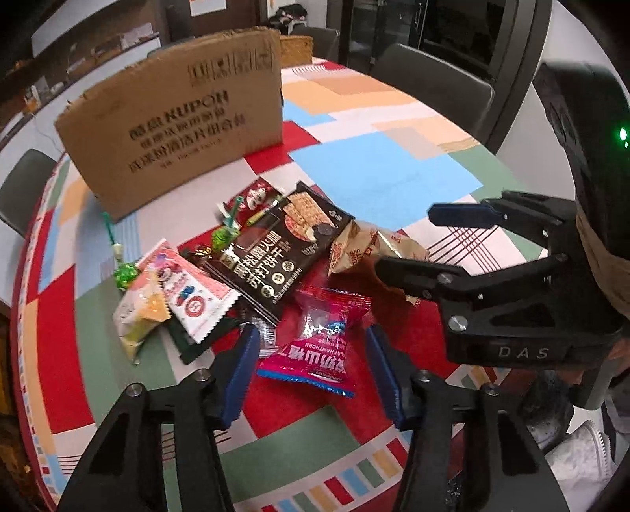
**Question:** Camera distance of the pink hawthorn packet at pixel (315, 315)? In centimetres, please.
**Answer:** 14.7 centimetres

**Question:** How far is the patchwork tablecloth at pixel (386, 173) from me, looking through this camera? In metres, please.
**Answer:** 0.256 metres

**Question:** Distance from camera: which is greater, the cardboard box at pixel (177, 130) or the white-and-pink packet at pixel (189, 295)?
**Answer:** the cardboard box

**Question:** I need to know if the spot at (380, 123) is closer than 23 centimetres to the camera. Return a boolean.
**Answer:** false

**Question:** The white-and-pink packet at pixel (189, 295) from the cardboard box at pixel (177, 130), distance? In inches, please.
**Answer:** 6.6 inches

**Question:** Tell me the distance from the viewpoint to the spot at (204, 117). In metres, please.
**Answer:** 0.189 metres

